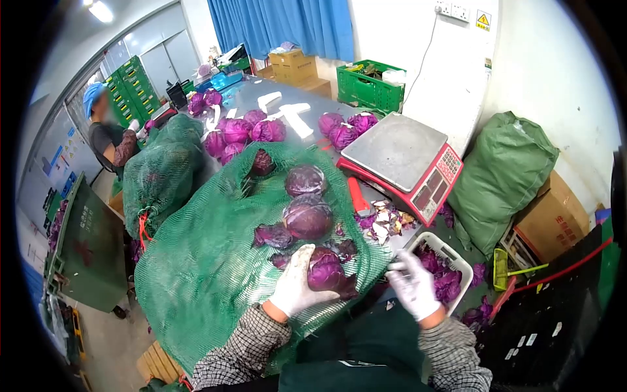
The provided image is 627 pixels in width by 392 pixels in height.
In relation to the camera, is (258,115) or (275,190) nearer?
(275,190)

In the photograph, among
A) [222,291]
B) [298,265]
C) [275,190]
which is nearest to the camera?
[298,265]

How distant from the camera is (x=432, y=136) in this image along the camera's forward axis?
53.6 centimetres

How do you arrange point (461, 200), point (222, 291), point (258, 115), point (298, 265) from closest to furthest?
1. point (298, 265)
2. point (222, 291)
3. point (258, 115)
4. point (461, 200)

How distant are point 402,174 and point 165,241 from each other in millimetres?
642

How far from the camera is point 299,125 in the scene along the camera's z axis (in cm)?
82.4

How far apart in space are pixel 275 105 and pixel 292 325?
1023mm

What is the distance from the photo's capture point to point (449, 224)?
4.261 feet

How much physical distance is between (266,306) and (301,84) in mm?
2235

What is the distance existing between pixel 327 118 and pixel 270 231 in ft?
1.463

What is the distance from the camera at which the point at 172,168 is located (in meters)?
0.509

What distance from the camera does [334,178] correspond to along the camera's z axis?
0.541m

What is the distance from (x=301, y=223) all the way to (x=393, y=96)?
113.8cm

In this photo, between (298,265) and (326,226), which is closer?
(298,265)

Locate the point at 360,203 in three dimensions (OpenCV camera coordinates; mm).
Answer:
(108, 16, 542)

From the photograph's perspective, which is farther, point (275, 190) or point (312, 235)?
point (275, 190)

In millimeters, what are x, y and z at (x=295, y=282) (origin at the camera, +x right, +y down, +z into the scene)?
(-46, 153, 336)

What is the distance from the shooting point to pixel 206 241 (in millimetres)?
463

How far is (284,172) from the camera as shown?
651 mm

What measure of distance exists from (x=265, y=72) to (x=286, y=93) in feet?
5.471

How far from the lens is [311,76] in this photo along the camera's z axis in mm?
2007

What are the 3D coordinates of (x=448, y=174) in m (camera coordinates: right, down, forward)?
(0.386, -0.069, 0.511)

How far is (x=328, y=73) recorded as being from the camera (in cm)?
196.8
